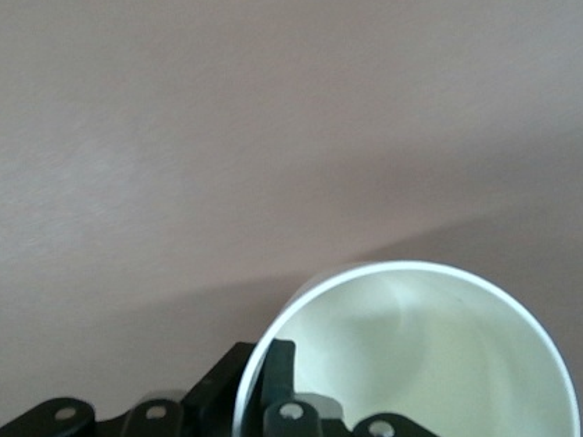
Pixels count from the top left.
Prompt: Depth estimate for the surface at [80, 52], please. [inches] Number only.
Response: 9.0

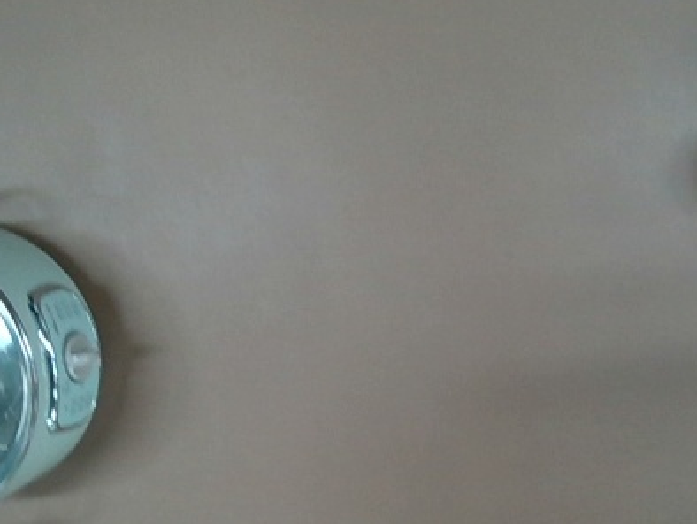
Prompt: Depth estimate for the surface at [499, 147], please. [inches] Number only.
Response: 24.5

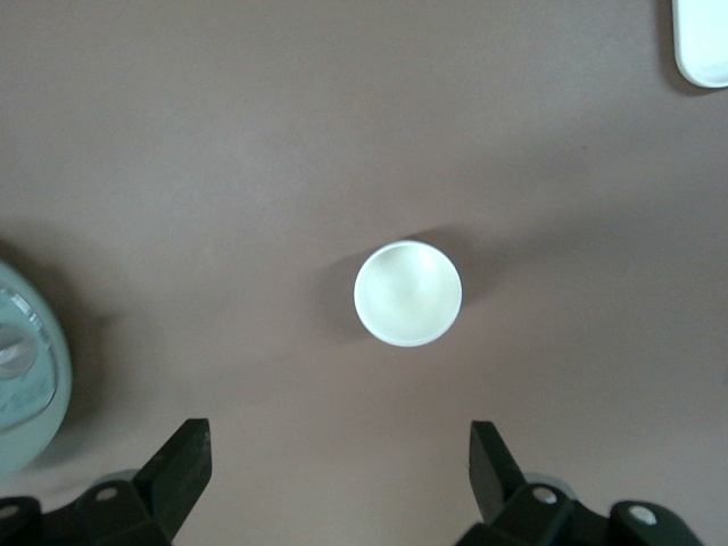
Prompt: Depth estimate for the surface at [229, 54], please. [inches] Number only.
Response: 14.2

